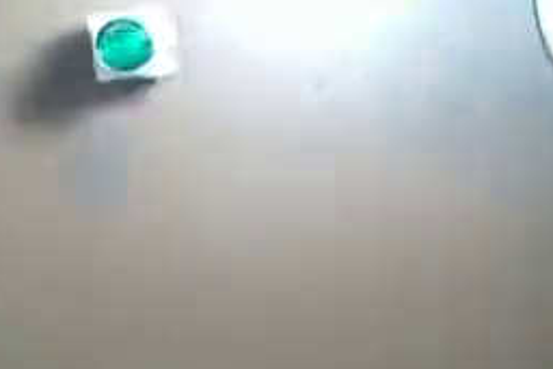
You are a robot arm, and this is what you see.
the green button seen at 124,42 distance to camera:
34.3 centimeters
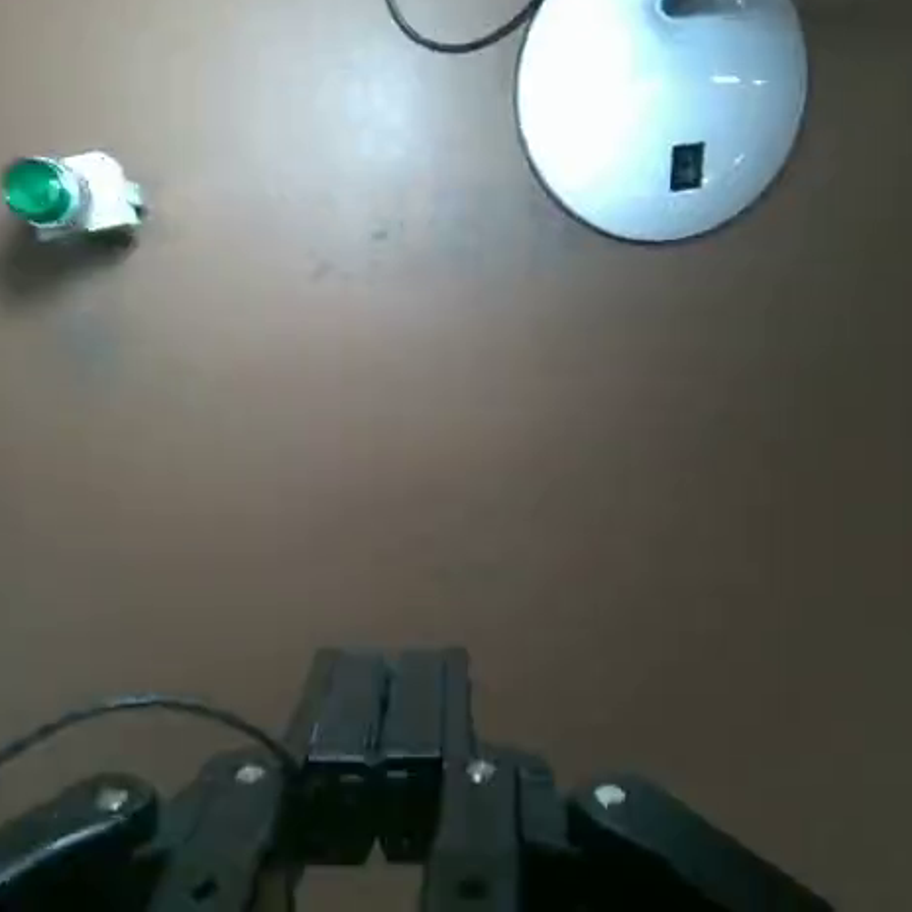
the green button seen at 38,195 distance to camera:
29.0 centimeters
